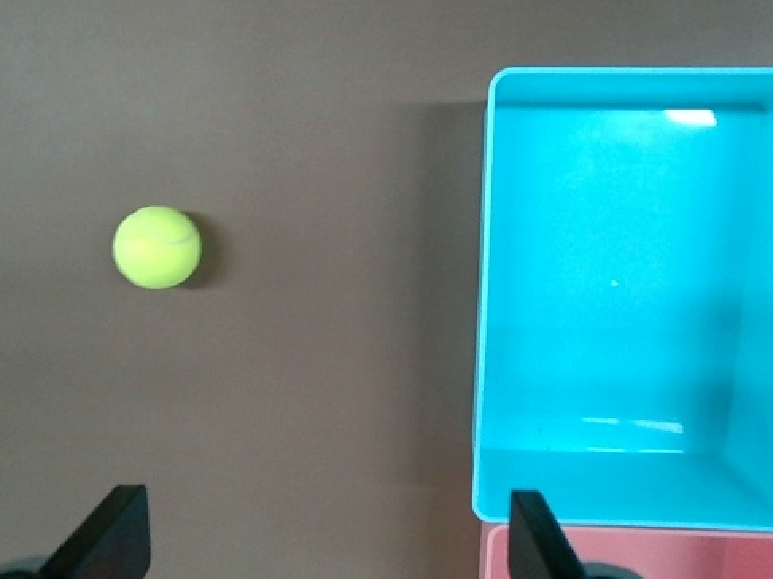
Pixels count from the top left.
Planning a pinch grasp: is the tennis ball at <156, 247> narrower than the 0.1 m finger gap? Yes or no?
yes

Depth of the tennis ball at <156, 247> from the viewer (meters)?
Somewhere near 0.478 m.

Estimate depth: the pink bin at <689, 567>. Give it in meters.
Depth: 0.555 m.

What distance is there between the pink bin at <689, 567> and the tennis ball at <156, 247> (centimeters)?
~54.4 cm

